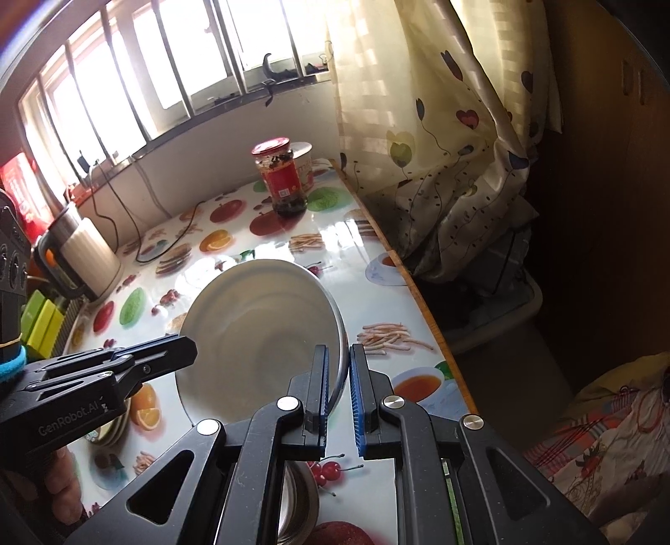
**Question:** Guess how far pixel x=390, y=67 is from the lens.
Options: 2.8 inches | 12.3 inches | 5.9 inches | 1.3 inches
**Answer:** 12.3 inches

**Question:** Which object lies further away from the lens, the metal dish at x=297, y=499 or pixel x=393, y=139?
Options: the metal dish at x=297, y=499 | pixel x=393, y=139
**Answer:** pixel x=393, y=139

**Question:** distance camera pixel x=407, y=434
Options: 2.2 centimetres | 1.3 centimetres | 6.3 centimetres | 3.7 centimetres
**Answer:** 6.3 centimetres

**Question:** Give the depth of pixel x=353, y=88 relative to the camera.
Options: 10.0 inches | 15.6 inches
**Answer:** 15.6 inches

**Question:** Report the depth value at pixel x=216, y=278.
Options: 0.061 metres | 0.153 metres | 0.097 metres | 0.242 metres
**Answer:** 0.153 metres

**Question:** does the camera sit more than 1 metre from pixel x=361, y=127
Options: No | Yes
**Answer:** No

